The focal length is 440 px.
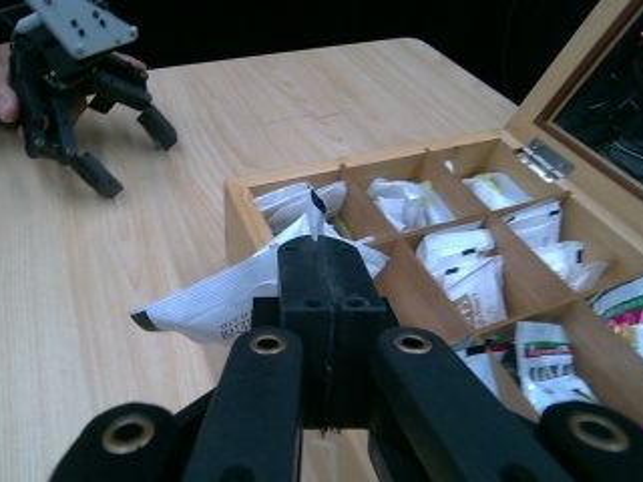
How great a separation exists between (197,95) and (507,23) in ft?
4.491

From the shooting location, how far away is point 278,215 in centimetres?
27.5

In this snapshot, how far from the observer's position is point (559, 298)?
25.2 centimetres

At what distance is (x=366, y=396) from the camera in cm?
8.2

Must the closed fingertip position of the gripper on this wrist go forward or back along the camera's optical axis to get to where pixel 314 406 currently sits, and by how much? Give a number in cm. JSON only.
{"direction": "back", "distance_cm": 3.2}

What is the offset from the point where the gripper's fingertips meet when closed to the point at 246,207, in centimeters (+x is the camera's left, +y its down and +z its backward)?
(4.3, -2.6, -14.6)

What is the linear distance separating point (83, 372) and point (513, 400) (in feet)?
0.765

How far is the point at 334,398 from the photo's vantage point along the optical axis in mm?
81

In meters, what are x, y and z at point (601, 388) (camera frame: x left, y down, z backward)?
(-0.145, 0.077, -0.241)

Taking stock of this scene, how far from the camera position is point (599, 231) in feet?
0.980

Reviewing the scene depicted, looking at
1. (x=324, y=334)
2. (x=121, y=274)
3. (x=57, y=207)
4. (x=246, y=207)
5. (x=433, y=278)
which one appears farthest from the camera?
(x=57, y=207)

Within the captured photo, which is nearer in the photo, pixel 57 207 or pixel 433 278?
pixel 433 278

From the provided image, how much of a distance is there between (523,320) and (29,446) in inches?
10.52

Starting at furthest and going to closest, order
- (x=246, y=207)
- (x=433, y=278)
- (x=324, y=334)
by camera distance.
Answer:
(x=246, y=207)
(x=433, y=278)
(x=324, y=334)

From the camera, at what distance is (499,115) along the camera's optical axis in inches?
20.82

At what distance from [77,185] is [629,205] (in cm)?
41.0

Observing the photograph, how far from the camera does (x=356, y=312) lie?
0.257 ft

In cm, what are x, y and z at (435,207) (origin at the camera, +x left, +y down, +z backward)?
(-7.8, -2.3, -31.4)

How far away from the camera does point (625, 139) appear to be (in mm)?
312

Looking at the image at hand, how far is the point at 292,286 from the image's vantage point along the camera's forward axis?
0.087 metres

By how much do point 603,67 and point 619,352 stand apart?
19.9 cm

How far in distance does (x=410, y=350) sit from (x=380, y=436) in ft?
0.057

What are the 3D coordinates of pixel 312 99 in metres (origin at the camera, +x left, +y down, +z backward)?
(0.012, -0.163, -0.503)

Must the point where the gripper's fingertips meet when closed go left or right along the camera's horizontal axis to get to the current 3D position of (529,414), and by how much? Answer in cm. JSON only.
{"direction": "right", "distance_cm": 9.1}

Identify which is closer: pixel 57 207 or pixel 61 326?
pixel 61 326

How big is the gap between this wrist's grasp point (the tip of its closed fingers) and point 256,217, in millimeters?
147
